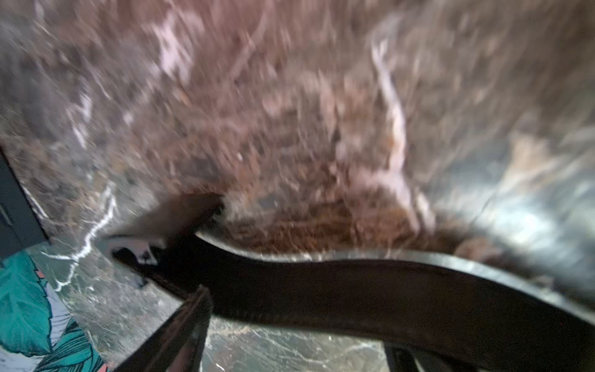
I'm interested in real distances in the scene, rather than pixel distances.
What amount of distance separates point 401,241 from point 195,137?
4.59 inches

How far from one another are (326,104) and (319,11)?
0.101 ft

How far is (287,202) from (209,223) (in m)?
0.060

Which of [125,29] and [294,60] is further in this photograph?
[125,29]

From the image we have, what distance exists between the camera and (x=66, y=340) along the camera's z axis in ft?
1.083

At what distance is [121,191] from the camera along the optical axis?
0.162 meters

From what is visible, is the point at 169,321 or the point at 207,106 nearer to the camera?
the point at 169,321

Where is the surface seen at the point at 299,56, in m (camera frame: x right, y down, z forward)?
(0.003, -0.047, 0.085)

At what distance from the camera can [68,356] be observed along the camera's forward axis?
1.069 ft

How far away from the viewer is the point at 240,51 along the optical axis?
93 mm

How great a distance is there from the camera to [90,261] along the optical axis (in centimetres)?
22.6

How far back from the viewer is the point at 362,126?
0.276 feet

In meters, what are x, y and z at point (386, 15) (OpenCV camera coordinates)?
(0.032, -0.052, 0.070)

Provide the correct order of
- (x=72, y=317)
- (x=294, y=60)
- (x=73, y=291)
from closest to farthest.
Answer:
(x=294, y=60)
(x=73, y=291)
(x=72, y=317)

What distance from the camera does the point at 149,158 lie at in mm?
137

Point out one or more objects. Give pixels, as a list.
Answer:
- loose belt [354, 290]

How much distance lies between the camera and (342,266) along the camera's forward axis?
105 mm

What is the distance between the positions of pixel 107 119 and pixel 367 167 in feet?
0.552
